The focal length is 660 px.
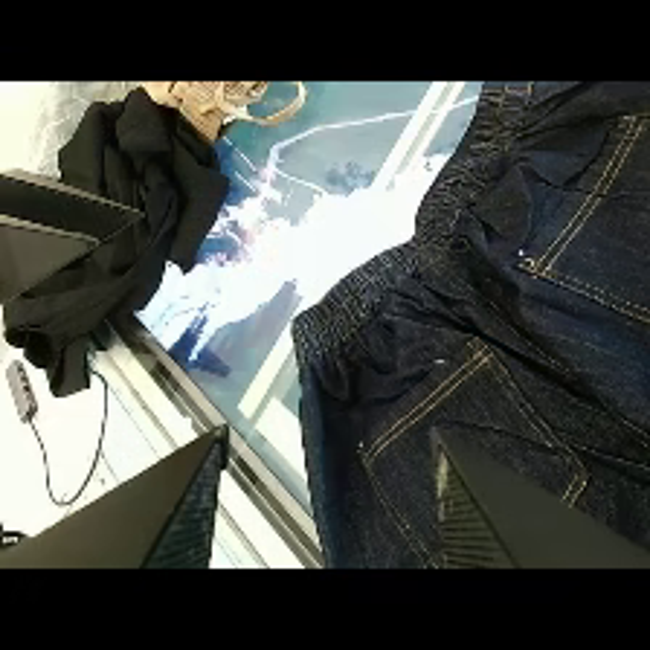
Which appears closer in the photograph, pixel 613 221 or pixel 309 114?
pixel 613 221

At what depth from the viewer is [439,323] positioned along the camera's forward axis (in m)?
0.47

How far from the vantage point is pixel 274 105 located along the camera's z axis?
2.294 feet

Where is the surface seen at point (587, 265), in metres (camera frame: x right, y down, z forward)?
(0.189, -0.059, 0.412)

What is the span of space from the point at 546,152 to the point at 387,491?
26.0 centimetres

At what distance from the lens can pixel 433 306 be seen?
47.9 cm

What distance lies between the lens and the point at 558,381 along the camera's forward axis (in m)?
0.41

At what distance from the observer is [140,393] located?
72.0cm

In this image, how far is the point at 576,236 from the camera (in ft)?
1.39

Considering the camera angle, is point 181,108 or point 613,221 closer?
point 613,221

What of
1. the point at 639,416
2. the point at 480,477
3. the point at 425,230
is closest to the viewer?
the point at 480,477

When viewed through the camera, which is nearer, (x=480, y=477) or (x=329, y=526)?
(x=480, y=477)

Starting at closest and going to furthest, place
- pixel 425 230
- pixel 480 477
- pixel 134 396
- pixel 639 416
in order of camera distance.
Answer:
pixel 480 477 < pixel 639 416 < pixel 425 230 < pixel 134 396

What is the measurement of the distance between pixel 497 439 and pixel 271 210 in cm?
34.7

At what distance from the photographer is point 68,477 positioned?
0.77 metres

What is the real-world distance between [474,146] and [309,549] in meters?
0.34

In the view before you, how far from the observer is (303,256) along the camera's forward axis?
2.010 feet

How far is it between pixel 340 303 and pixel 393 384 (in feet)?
0.29

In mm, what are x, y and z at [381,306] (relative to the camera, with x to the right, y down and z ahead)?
(76, -42, 511)

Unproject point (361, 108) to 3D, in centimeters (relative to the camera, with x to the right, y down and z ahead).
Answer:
(7.3, -23.3, 61.3)

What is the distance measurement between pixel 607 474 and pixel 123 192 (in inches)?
23.54

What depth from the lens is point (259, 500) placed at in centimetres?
56.3

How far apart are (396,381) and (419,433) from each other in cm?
4.5
